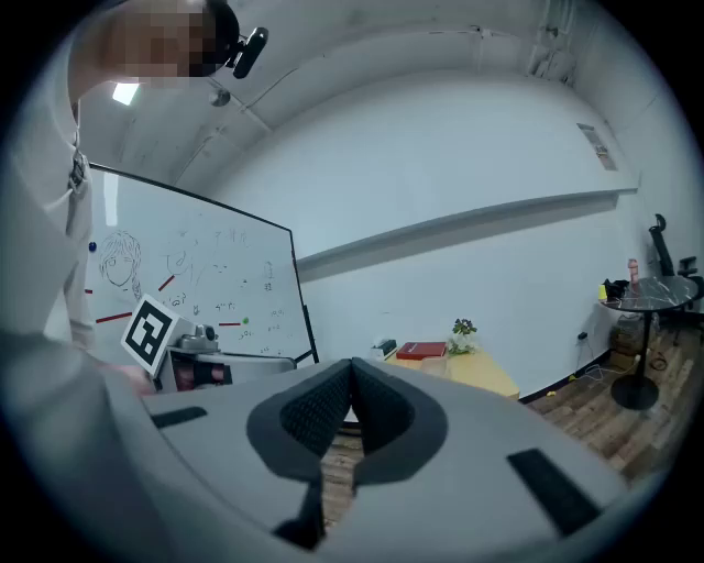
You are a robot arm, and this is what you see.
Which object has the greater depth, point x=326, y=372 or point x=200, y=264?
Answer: Of point x=326, y=372 and point x=200, y=264, the more distant from the viewpoint is point x=200, y=264.
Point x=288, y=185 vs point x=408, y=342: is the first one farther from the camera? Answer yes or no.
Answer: Yes.
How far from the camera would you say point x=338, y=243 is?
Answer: Measured from the camera, point x=338, y=243 is 105.1 centimeters away.
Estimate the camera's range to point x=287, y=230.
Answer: Relative to the camera, point x=287, y=230 sits at a depth of 112.6 centimeters.
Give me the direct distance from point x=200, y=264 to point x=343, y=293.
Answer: The estimated distance from point x=343, y=293 to point x=200, y=264 is 87.3 centimeters.
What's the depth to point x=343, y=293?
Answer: From the viewpoint of this photo, point x=343, y=293 is 119.1 centimeters away.
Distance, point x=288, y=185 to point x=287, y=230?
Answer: distance from point x=288, y=185 to point x=287, y=230 is roughly 44.5 centimeters
